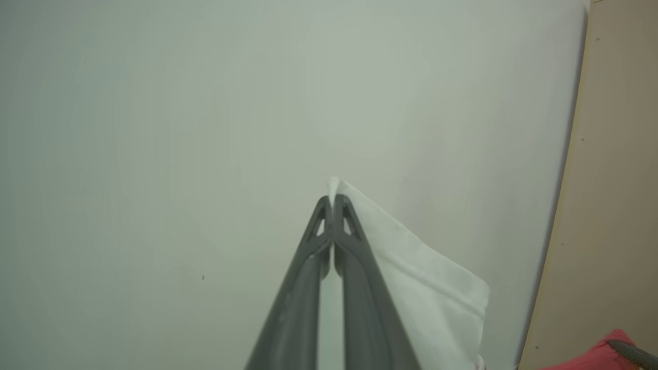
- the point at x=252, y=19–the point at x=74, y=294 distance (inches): 22.8
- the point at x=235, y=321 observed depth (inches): 19.4
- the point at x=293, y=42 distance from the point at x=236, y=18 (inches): 4.7
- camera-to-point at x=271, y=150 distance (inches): 20.5
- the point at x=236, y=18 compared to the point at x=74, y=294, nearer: point at x=74, y=294
